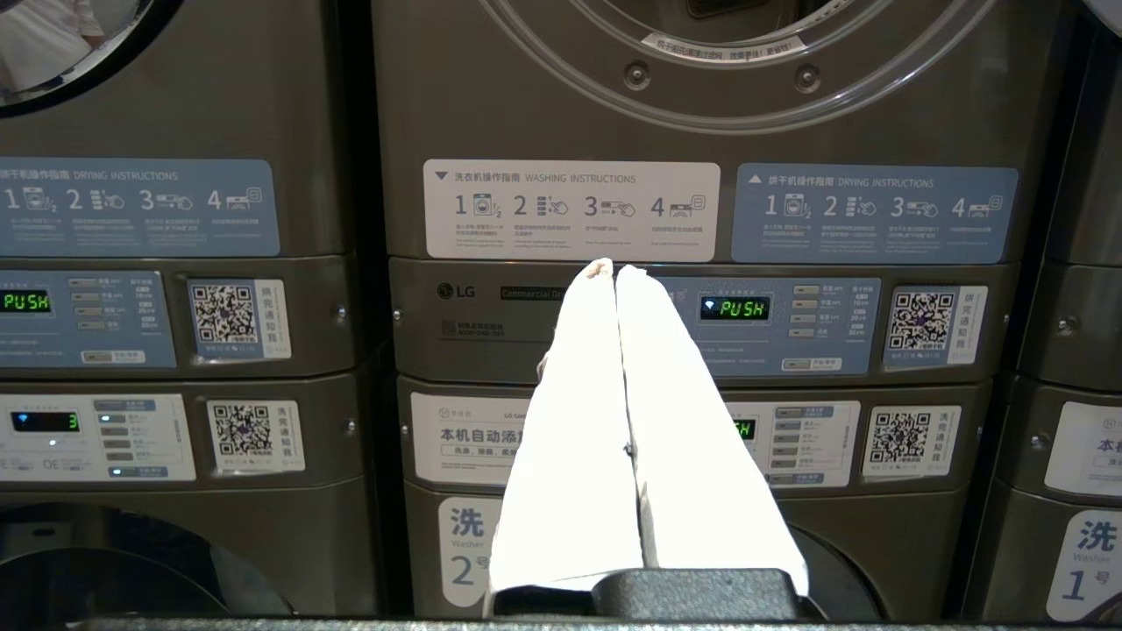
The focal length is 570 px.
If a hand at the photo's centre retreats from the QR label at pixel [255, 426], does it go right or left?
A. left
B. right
B
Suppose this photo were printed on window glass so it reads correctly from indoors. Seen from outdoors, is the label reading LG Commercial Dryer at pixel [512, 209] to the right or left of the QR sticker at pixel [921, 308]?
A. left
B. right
B
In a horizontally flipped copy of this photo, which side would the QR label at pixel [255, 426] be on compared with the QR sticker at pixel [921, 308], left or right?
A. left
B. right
B
